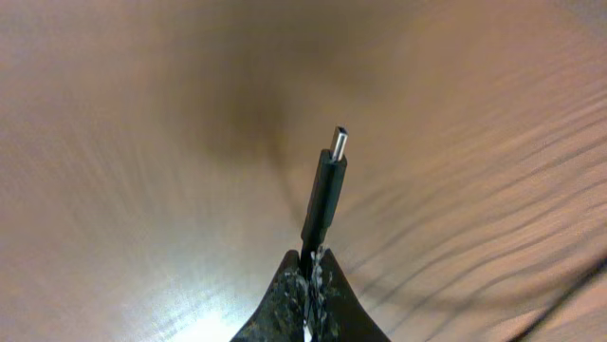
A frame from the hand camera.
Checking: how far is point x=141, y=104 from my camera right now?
143 millimetres
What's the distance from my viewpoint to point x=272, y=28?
148 millimetres
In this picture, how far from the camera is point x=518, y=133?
172 millimetres
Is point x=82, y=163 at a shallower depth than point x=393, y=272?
yes
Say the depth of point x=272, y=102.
151 millimetres
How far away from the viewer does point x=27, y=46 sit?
135 millimetres
